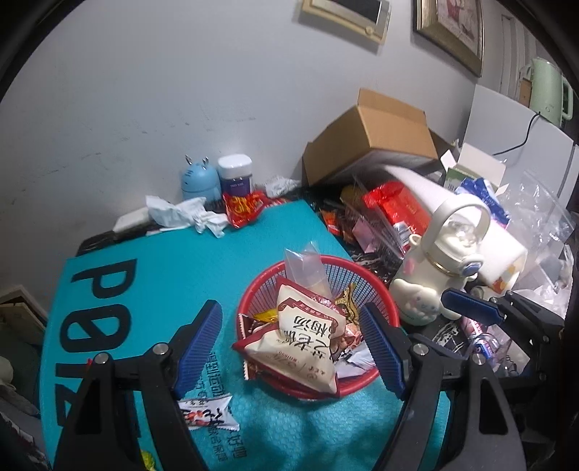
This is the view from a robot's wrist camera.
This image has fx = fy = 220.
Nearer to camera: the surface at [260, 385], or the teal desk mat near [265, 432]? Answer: The teal desk mat near [265, 432]
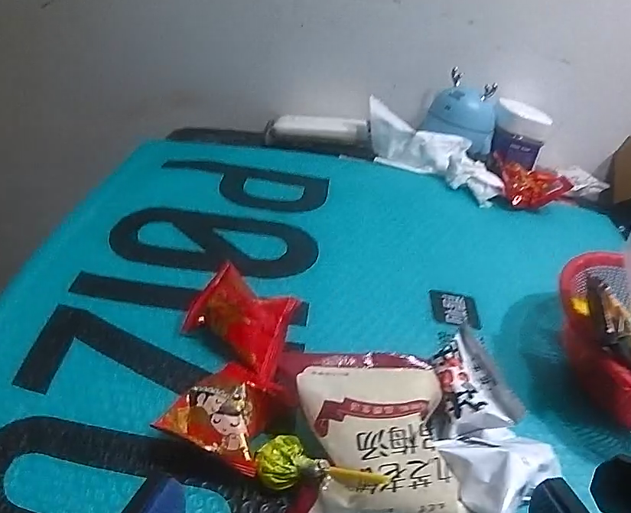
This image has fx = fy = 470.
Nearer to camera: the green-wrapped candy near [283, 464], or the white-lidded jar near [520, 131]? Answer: The green-wrapped candy
